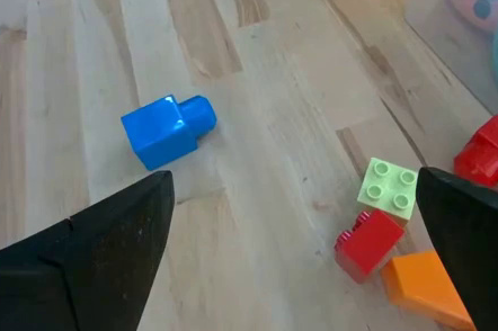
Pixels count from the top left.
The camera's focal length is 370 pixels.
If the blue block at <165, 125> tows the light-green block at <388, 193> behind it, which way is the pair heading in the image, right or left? left
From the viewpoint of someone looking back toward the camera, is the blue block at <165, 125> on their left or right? right
